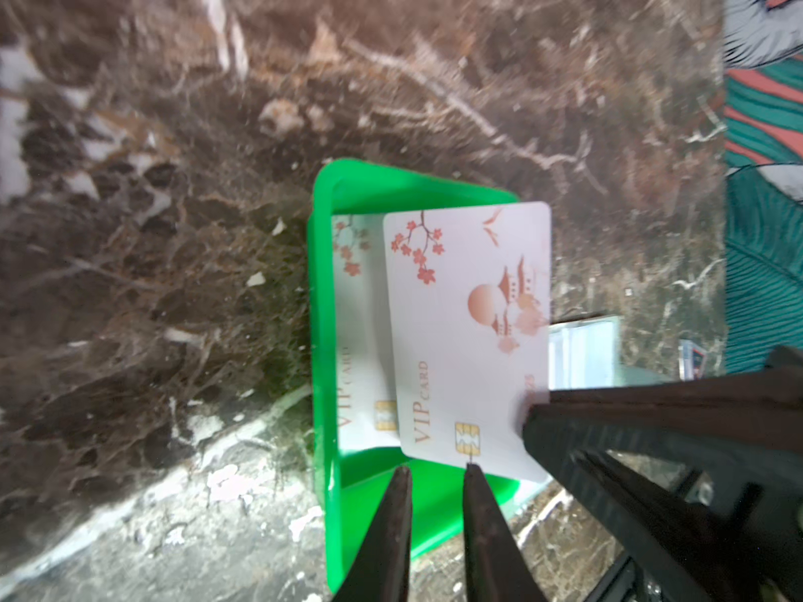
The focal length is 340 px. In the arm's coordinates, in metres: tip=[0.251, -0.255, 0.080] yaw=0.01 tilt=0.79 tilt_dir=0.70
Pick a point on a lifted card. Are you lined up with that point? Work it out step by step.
Lifted card: at (468, 334)
Going straight down, the gripper lands at: (352, 429)
Gap right in the image ≈ 0.019 m
Gap up in the image ≈ 0.038 m
Image right, in the arm's axes = (cos(yaw), sin(yaw)) = (cos(0.01), sin(0.01)) = (1.000, 0.010)
Image up, in the arm's axes = (-sin(yaw), cos(yaw)) = (-0.010, 1.000)
Move = gap right × image right + gap up × image up = 0.019 × (1.000, 0.010) + 0.038 × (-0.010, 1.000) = (0.019, 0.038) m
Goal = tip + move = (0.251, -0.255) + (0.019, 0.038) = (0.270, -0.217) m
Length of the move = √(0.019² + 0.038²) = 0.042 m
Lined up (within 0.02 m)? 0.042 ≥ 0.02, so no
